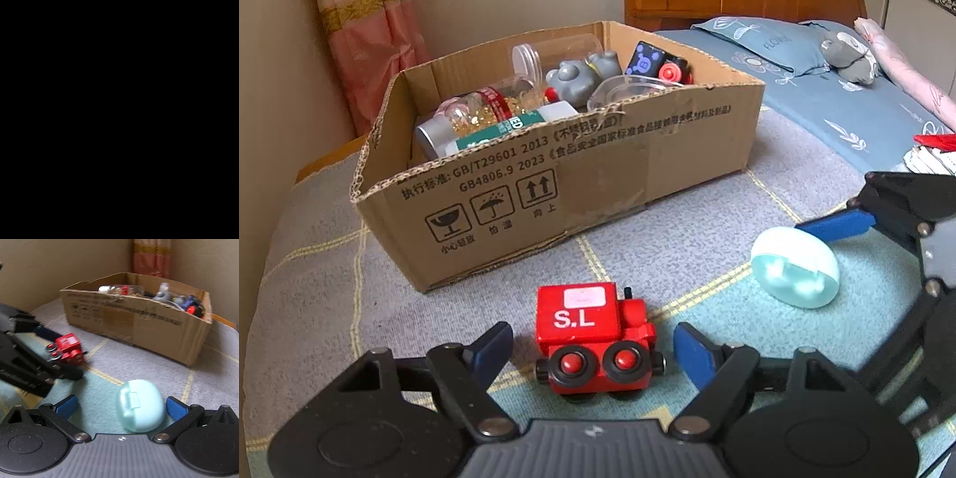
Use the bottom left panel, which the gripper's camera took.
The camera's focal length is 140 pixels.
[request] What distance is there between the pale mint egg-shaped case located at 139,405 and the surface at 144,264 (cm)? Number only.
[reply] 87.4
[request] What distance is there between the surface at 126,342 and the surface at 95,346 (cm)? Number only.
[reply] 5.0
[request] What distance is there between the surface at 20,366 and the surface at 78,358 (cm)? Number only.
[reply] 9.0
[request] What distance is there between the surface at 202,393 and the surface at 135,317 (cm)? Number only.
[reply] 13.7
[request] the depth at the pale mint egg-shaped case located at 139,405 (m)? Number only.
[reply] 0.122
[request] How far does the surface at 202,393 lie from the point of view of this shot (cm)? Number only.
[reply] 15.4
